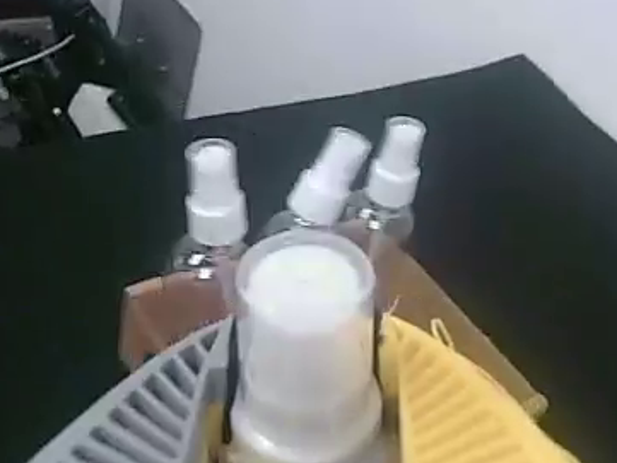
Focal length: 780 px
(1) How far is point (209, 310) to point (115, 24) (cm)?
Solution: About 137.6cm.
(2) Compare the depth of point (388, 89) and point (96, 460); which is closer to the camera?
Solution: Point (96, 460).
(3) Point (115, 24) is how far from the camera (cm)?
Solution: About 162.1cm.
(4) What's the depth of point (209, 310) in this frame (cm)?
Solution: About 37.5cm.
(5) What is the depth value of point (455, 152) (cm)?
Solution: About 62.1cm.
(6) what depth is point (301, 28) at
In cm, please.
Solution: About 109.0cm.
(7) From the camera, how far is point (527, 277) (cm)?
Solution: About 53.9cm.
